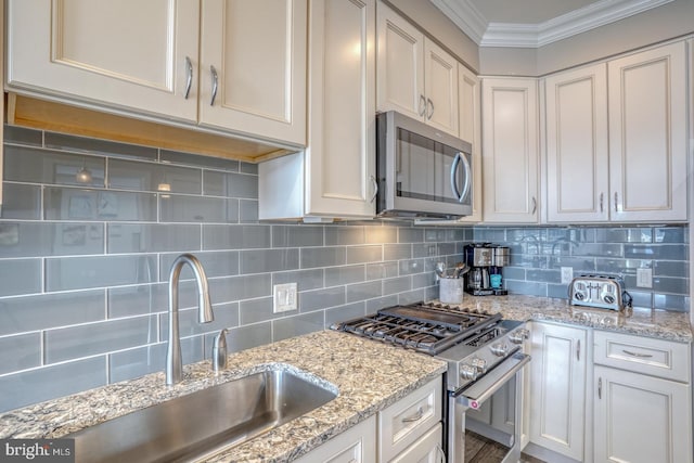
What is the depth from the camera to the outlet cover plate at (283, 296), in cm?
143.0
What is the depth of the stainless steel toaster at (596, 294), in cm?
208.0
